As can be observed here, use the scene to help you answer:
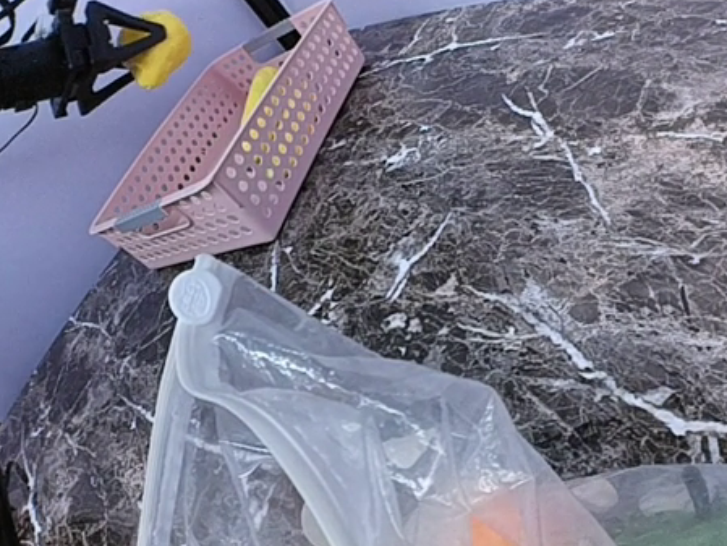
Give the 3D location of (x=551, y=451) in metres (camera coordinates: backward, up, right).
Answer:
(-0.218, -0.075, 0.080)

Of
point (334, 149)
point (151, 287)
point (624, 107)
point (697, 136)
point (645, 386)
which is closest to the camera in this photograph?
point (645, 386)

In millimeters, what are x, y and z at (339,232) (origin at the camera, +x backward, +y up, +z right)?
(-409, 30, -18)

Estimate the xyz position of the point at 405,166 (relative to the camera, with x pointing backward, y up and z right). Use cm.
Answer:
(-41.5, 8.1, 3.2)

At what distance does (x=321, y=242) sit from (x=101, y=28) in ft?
0.879

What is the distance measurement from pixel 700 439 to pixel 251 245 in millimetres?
374

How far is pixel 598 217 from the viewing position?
11.13 inches

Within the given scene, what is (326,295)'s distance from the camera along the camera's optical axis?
0.370m

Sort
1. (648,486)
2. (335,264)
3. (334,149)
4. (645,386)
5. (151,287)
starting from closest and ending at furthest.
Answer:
(648,486), (645,386), (335,264), (334,149), (151,287)

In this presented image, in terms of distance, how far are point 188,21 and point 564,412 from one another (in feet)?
2.443

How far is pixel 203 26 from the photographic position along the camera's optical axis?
746 mm

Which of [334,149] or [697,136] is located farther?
[334,149]

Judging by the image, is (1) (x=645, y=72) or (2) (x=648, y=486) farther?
(1) (x=645, y=72)

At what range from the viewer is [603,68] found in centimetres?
36.0

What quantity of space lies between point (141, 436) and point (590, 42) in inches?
18.29

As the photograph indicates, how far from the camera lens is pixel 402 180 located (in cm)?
40.3

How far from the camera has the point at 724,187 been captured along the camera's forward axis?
246 millimetres

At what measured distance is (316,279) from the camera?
1.272ft

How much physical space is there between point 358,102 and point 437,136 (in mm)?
146

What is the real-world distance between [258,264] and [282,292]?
5.3cm

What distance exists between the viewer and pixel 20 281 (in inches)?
24.76

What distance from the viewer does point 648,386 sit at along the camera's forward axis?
21.1cm

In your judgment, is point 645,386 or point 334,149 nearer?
point 645,386
